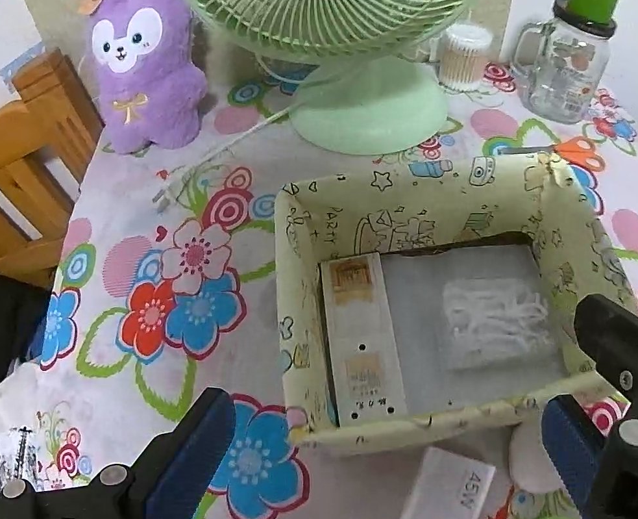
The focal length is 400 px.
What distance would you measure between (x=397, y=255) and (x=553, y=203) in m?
0.126

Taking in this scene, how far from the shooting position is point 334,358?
0.826 feet

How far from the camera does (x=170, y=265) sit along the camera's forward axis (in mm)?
342

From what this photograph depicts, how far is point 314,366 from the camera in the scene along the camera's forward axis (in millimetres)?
206

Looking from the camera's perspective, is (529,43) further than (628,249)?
Yes

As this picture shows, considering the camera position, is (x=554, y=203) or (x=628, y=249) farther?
(x=628, y=249)

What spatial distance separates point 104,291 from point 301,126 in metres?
0.256

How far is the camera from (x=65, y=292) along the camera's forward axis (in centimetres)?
34.5

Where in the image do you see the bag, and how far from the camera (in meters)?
[494,325], 0.246 meters

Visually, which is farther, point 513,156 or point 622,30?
point 622,30

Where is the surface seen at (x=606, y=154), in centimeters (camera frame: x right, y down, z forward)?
(31.9, -12.7, 35.5)

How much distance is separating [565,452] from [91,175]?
515 mm

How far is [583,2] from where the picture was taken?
26.5 centimetres

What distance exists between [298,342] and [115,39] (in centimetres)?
36.3

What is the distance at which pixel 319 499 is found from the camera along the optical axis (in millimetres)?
230

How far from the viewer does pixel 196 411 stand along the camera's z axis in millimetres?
99

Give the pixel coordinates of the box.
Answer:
(309, 295)

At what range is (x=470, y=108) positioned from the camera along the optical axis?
40.6 cm

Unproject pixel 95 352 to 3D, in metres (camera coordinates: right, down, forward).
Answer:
(-0.201, 0.077, 0.307)
